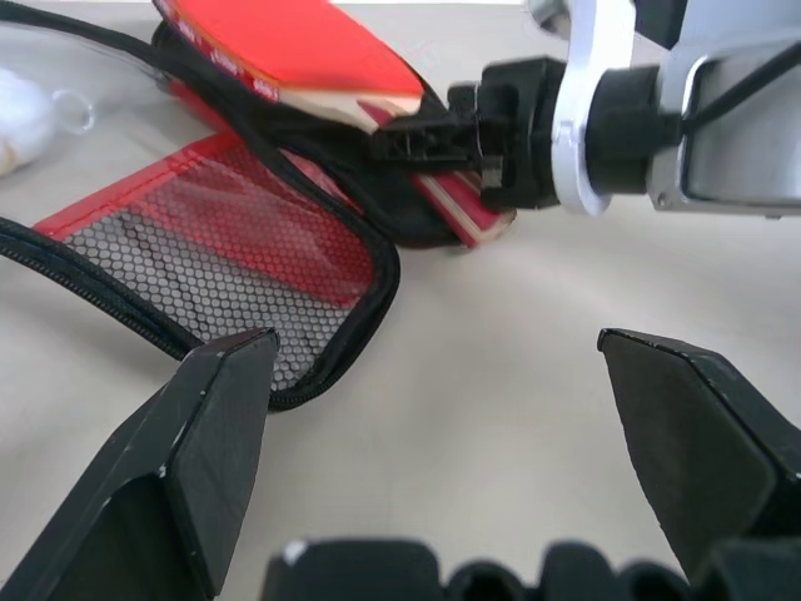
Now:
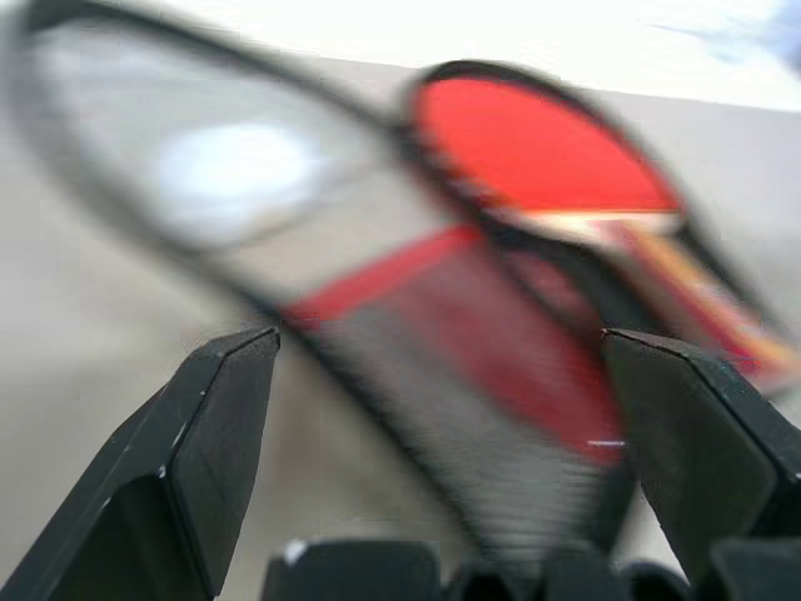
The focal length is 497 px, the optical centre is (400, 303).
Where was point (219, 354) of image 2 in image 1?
on the gripper
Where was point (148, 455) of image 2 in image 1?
on the gripper
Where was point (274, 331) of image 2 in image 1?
on the gripper
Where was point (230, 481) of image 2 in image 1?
on the gripper
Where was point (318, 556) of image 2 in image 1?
on the gripper
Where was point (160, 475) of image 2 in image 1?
on the gripper
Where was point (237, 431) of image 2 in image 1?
on the gripper
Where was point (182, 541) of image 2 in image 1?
on the gripper
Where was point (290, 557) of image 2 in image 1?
on the gripper
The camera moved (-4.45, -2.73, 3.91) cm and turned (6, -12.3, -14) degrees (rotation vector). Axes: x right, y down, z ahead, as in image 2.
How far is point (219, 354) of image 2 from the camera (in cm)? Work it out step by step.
In image 1: it moves with the camera, so can't triangulate
Estimated depth ≈ 7.8 cm
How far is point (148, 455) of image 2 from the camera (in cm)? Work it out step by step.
In image 1: it moves with the camera, so can't triangulate
Estimated depth ≈ 6.1 cm
